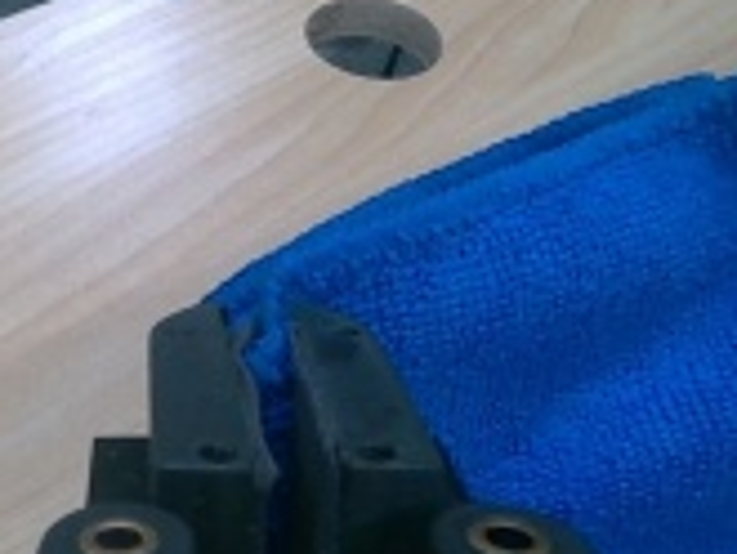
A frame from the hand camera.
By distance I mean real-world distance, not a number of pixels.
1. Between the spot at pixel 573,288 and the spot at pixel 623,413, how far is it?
2.0cm.
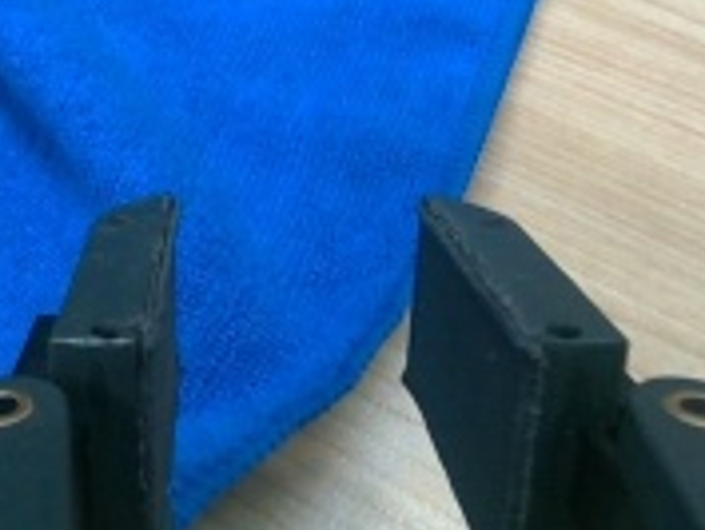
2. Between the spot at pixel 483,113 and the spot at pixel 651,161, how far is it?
3.6cm.
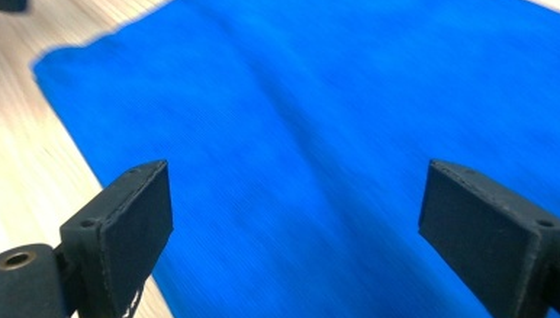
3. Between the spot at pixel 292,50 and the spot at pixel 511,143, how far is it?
13.2cm.
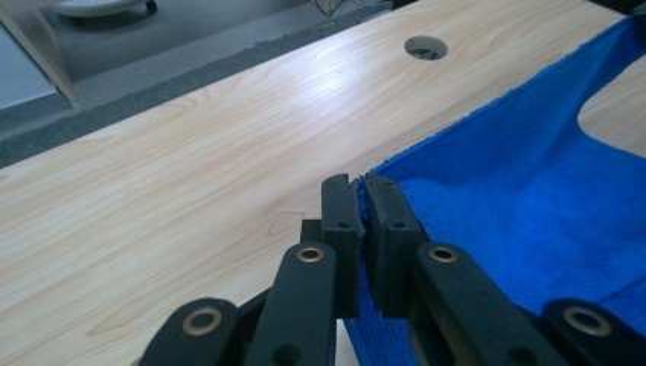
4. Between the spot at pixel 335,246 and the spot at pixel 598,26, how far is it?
50.3cm.
